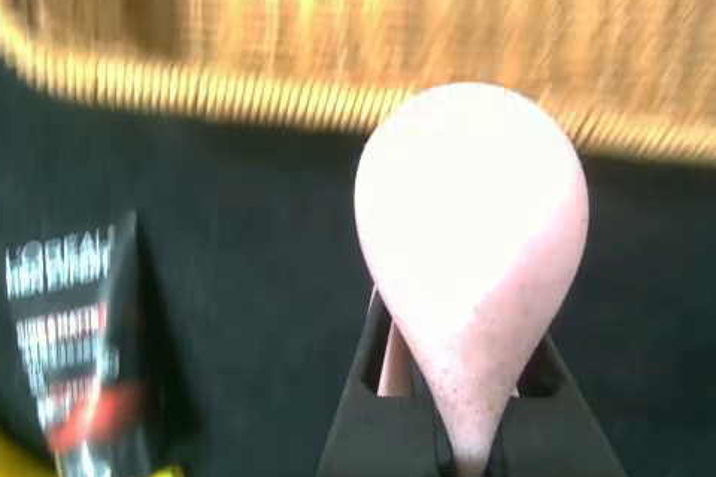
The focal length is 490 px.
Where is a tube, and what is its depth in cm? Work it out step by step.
Pixel: (72, 275)
Edge pixels: (23, 363), (141, 355)
Apparent size = √((141 − 23)² + (363 − 355)²) = 118 px
Physical size ≈ 5.3 cm
Distance from the camera = focal length × physical size / apparent size = 490 × 5.3 / 118 = 22.0 cm
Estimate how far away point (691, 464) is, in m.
0.26
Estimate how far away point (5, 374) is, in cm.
25.7
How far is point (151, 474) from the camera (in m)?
0.23
